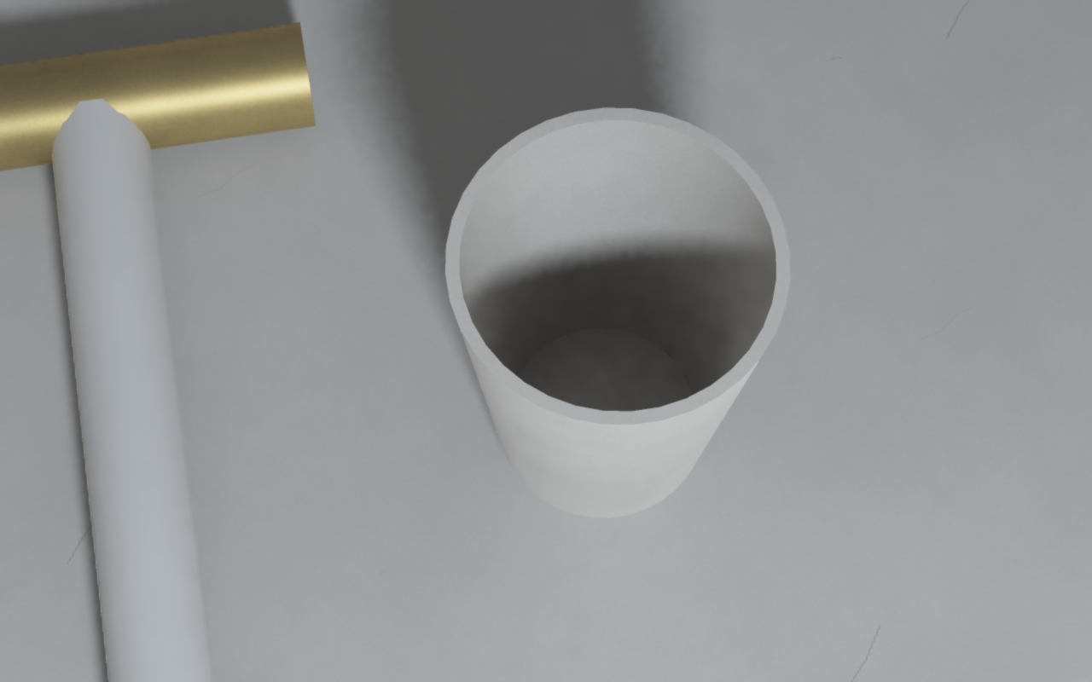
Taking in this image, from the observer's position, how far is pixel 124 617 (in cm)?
59.6

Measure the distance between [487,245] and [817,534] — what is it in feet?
0.394

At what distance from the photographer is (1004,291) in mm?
656

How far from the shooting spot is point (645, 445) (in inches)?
21.94

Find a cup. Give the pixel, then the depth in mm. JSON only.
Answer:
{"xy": [614, 300], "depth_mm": 633}

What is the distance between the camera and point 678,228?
594 mm

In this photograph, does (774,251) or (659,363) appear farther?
(659,363)

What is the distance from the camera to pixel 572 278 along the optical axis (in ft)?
2.038

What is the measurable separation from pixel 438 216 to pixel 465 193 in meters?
0.107

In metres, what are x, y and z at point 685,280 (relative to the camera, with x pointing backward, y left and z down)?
(-0.610, -0.033, -0.014)

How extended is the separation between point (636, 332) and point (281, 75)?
4.38 inches

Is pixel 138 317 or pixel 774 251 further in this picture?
pixel 138 317

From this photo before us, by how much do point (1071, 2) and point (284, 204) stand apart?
0.716ft

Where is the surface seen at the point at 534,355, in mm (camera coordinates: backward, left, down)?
(-643, 3, 4)

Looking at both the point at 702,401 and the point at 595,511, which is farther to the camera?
the point at 595,511

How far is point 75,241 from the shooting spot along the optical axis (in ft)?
2.074

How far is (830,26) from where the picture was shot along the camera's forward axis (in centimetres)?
68.4

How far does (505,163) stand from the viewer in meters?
0.558
